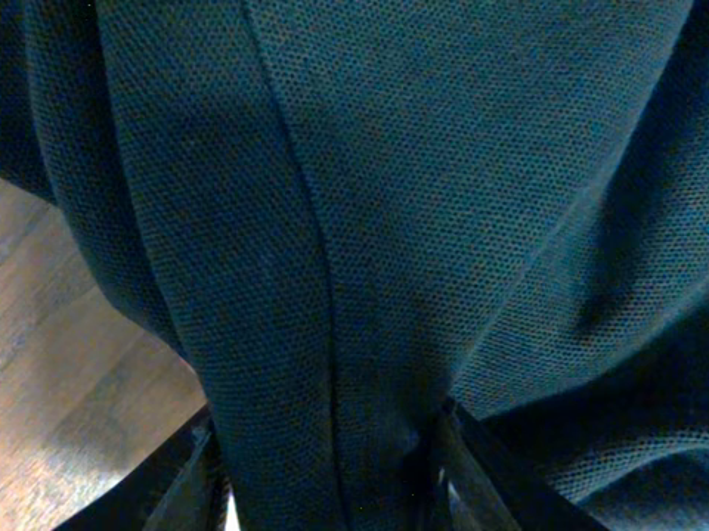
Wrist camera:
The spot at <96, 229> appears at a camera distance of seven centimetres.
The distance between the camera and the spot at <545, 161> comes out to eight centimetres.
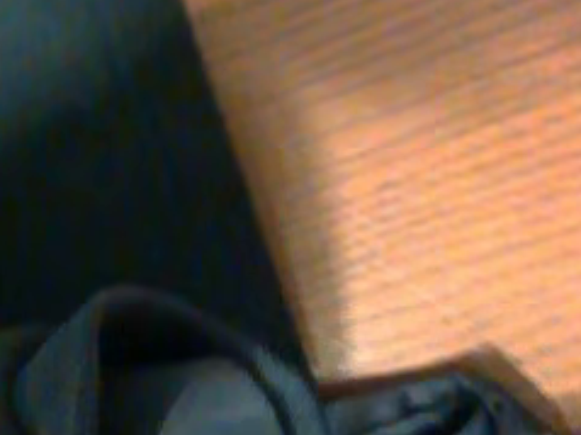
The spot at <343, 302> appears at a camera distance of nineteen centimetres.
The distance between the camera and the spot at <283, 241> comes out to nineteen centimetres.
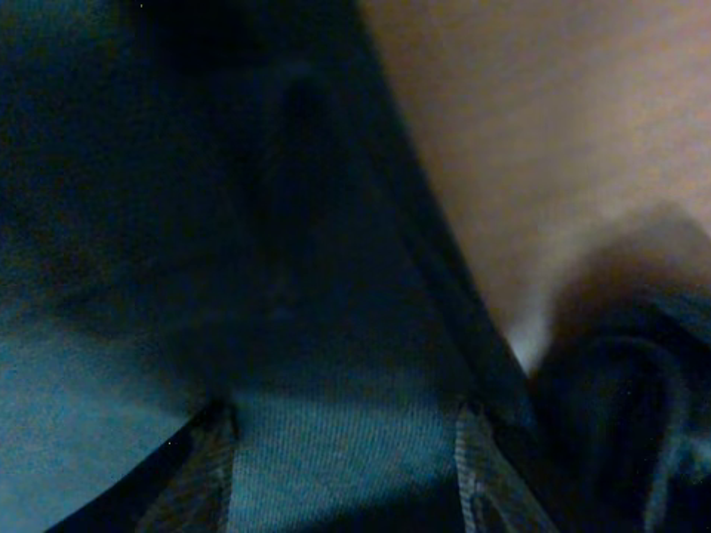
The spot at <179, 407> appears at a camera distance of nine centimetres.
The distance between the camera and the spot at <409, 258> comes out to eight centimetres.
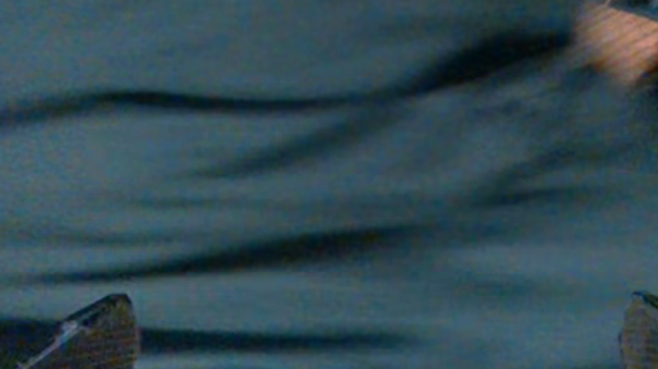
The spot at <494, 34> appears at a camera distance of twenty-three centimetres.
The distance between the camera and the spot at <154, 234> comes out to twenty-eight centimetres.
